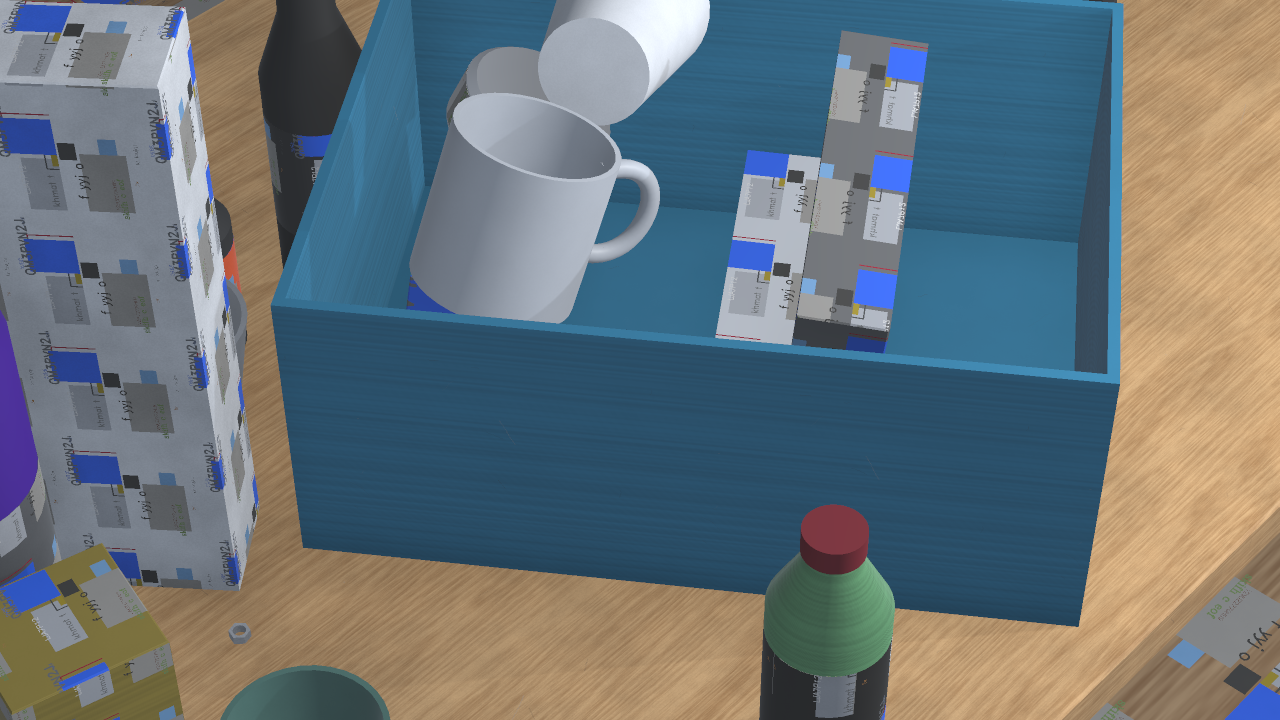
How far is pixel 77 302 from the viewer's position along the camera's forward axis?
1.210m

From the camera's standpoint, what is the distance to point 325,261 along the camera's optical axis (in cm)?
132.8

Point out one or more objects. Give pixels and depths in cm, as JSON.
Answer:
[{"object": "bottle", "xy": [827, 626], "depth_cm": 116.1}, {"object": "nut", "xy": [237, 629], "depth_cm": 132.0}]

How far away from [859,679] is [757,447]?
139mm

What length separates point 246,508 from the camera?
1349 mm

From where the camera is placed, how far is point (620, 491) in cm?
130.2

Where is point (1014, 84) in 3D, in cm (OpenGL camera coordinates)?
(20.9, 15.3, -146.2)

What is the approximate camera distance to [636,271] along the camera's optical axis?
151.6cm

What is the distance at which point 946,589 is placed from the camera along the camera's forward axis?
131.8cm

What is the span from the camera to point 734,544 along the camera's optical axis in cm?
131.7

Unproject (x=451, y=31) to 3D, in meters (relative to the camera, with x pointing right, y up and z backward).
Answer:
(-0.107, 0.187, -1.491)

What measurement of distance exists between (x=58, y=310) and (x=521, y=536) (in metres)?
0.266

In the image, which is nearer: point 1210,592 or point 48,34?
point 48,34

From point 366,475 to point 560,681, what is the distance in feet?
0.467

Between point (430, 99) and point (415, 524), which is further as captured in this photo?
point (430, 99)

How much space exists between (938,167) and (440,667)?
0.430 metres

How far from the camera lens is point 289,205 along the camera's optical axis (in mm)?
1470
